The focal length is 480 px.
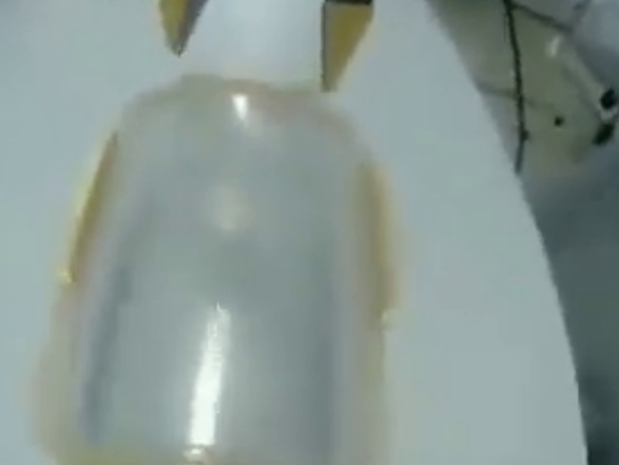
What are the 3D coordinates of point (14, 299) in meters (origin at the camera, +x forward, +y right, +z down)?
(0.206, -0.146, 0.029)

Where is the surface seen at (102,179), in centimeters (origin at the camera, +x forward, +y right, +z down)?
(26.3, -11.8, -3.5)

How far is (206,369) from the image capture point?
0.684ft

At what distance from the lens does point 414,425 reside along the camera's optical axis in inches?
8.48

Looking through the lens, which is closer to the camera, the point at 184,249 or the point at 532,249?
the point at 184,249

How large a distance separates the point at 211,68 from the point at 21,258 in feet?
0.676

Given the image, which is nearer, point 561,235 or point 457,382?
point 457,382

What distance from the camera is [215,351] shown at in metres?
0.215

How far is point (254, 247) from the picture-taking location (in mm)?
256

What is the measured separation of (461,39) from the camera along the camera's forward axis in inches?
90.51

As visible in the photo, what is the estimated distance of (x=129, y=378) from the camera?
19.7 cm

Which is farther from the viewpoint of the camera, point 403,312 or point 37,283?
point 403,312

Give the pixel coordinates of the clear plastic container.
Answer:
(215, 305)

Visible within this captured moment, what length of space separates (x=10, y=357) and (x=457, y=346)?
0.230 meters

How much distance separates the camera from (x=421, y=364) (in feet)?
0.776

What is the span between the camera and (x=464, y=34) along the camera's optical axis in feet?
7.705

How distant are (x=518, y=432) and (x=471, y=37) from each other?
2561 millimetres

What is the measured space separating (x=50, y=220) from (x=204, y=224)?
87 mm
